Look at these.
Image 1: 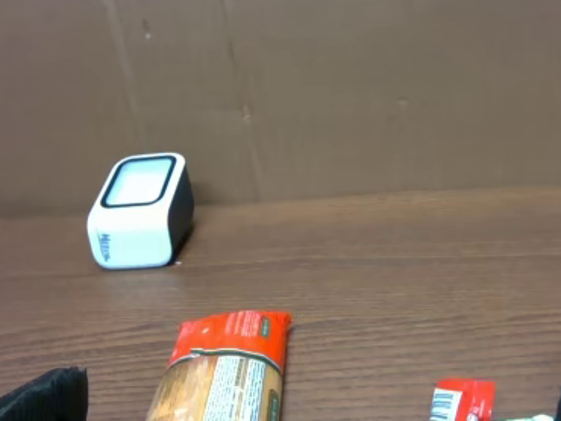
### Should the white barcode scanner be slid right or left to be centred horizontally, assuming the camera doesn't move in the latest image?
Right.

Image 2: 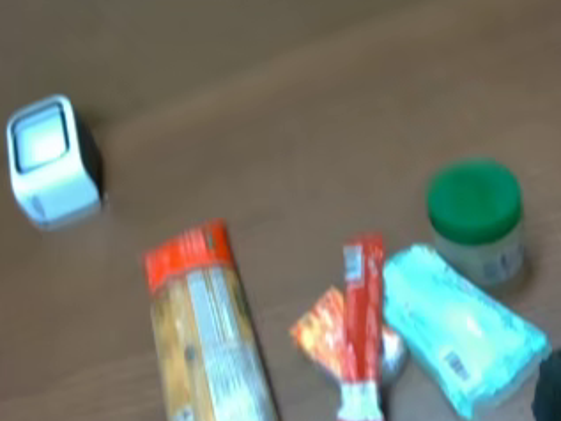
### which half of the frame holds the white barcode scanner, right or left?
Left.

